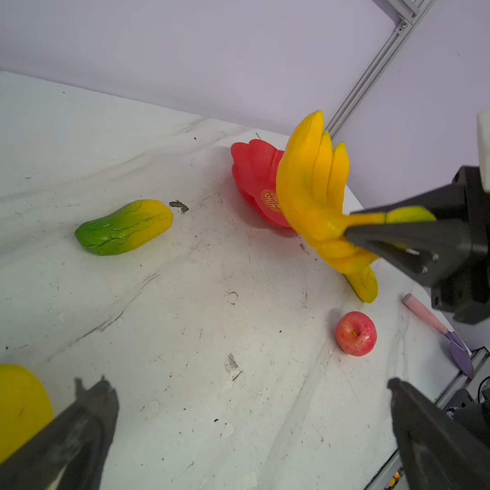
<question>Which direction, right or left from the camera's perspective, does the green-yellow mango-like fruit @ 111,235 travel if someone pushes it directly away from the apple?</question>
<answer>left</answer>
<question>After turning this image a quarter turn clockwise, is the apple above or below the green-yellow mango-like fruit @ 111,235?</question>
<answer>below</answer>
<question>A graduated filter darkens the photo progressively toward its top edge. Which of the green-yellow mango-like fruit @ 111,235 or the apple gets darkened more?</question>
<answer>the green-yellow mango-like fruit</answer>
